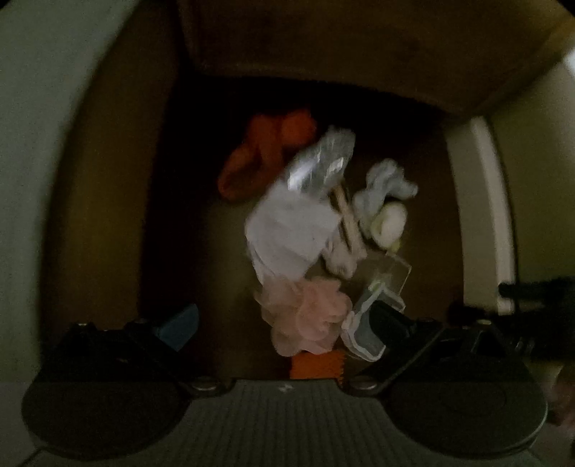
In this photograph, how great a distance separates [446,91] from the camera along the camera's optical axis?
0.32 meters

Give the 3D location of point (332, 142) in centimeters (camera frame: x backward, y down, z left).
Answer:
(-34.1, -13.1, -6.7)

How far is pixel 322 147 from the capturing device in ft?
1.11

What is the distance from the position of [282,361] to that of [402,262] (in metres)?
0.25

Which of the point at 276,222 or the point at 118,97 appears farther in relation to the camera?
the point at 276,222

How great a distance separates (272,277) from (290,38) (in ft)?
1.01

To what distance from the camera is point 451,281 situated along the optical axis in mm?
429

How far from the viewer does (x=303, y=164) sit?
0.33 m

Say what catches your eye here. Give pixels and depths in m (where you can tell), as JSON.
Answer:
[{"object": "pale blue rag", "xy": [385, 186], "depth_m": 0.365}, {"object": "shiny silver wrapper", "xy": [320, 161], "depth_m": 0.337}, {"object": "pink mesh pouf", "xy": [305, 323]}, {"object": "plastic box", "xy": [362, 333]}, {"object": "orange cloth", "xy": [266, 155]}]

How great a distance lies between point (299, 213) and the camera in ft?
1.07

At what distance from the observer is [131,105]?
209mm

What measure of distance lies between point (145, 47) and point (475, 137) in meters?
0.53

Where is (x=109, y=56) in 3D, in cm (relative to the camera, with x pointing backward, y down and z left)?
(-14.5, -15.1, 14.3)

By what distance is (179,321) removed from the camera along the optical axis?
0.11m

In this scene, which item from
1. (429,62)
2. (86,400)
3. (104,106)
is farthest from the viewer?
(429,62)

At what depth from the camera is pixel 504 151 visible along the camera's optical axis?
35.1cm

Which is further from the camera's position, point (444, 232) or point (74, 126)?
point (444, 232)

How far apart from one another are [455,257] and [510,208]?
14.8 centimetres
